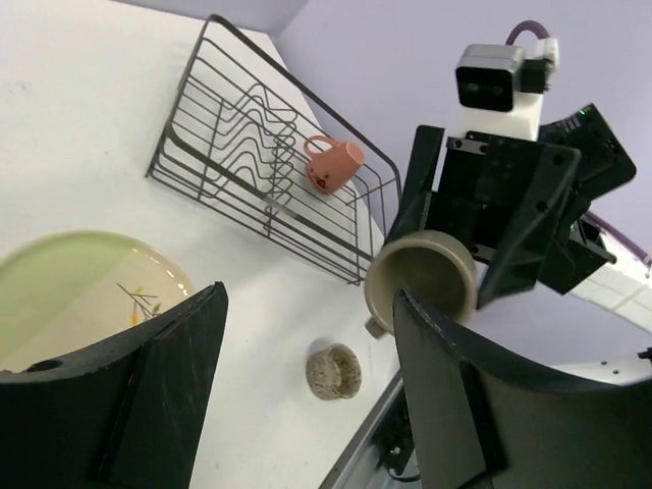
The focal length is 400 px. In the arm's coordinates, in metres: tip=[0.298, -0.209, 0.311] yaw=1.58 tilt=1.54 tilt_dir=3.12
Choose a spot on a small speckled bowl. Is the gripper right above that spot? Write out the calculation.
Small speckled bowl: at (333, 372)
Spot straight below the gripper: (62, 426)
Error right in the image ≈ 0.309 m
Error up in the image ≈ 0.124 m
Image right, in the arm's axes = (cos(yaw), sin(yaw)) = (cos(1.58), sin(1.58)) = (-0.009, 1.000)
Image up, in the arm's axes = (-sin(yaw), cos(yaw)) = (-1.000, -0.009)
Move = error right × image right + error up × image up = 0.309 × (-0.009, 1.000) + 0.124 × (-1.000, -0.009) = (-0.127, 0.308) m
Target = tip + move = (0.298, -0.209) + (-0.127, 0.308) = (0.171, 0.099) m
Distance to move = √((-0.127)² + 0.308²) = 0.333 m
Lined up (within 0.02 m)? 0.333 ≥ 0.02, so no
